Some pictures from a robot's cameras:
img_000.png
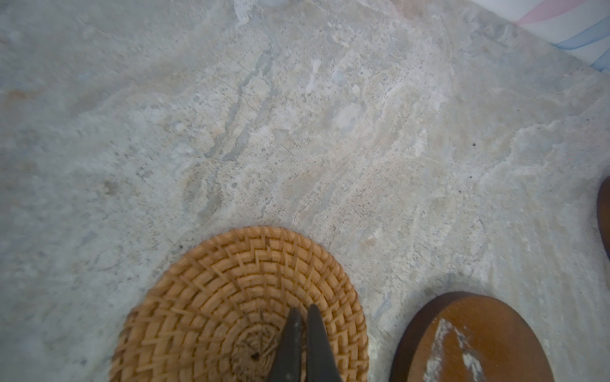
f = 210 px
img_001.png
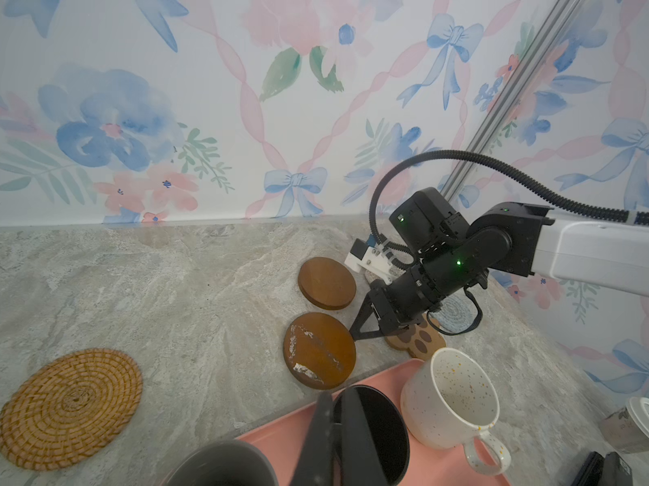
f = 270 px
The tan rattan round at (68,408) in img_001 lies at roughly two hundred seventy-three millimetres from the camera.
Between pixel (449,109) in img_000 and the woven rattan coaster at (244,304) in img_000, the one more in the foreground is the woven rattan coaster at (244,304) in img_000.
